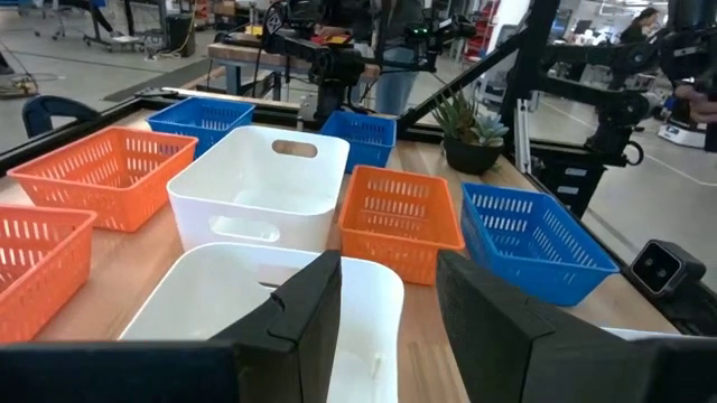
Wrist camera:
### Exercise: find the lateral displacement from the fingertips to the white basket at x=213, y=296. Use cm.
10.9 centimetres to the left

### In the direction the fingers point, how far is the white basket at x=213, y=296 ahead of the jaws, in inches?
4.2 inches

